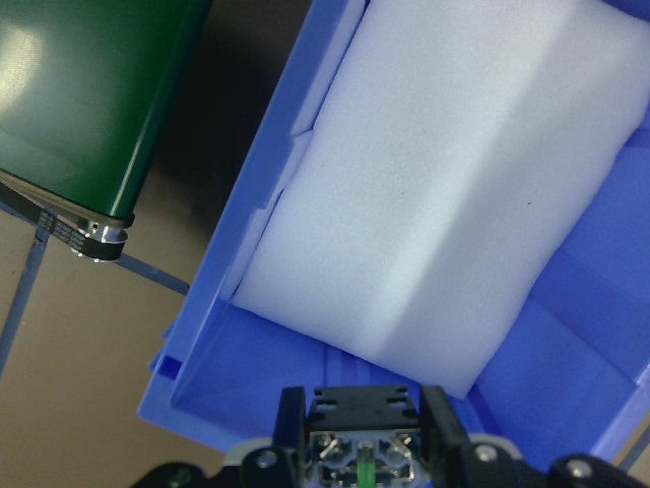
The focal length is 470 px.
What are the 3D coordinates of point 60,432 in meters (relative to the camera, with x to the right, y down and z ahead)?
(-0.215, 0.152, 0.380)

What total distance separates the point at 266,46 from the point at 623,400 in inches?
10.89

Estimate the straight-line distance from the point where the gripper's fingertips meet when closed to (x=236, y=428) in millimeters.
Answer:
89

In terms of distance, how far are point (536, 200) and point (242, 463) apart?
0.816 feet

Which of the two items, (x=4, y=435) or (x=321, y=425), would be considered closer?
(x=321, y=425)

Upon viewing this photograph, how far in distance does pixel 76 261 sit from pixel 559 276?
1.076ft

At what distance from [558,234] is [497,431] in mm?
128

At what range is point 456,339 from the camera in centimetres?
31.9

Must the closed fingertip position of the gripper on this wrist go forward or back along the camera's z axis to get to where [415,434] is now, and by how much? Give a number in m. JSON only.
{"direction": "back", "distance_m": 0.020}

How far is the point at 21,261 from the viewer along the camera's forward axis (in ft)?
1.125

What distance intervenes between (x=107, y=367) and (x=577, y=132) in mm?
367

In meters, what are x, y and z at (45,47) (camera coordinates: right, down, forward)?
(-0.143, -0.100, 0.238)

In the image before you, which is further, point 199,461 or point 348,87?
point 199,461

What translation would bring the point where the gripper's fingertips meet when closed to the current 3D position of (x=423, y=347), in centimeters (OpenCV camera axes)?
(5.3, 1.2, 16.1)

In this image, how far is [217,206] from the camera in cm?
32.7

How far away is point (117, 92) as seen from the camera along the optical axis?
0.243 metres

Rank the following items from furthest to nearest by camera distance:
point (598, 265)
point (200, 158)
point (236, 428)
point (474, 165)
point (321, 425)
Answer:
point (200, 158) > point (474, 165) > point (598, 265) > point (236, 428) > point (321, 425)

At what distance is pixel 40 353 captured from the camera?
0.362 m

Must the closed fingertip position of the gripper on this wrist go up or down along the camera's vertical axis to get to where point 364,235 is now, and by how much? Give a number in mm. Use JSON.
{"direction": "up", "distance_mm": 63}

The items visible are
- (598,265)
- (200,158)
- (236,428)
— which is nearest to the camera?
(236,428)

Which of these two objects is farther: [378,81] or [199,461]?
[199,461]

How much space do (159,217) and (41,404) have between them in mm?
188

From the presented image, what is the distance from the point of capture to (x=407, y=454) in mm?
138

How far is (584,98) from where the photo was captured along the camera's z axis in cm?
27.7

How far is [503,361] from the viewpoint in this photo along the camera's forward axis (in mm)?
309

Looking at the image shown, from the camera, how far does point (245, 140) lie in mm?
315

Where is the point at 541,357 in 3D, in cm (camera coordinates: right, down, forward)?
(12.6, 6.7, 27.7)
